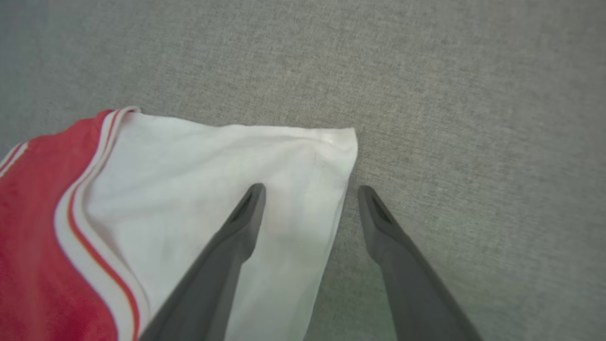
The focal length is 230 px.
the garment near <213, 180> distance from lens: 11.2 cm.
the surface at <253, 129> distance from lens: 11.8 cm.
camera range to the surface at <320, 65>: 11.8 cm.
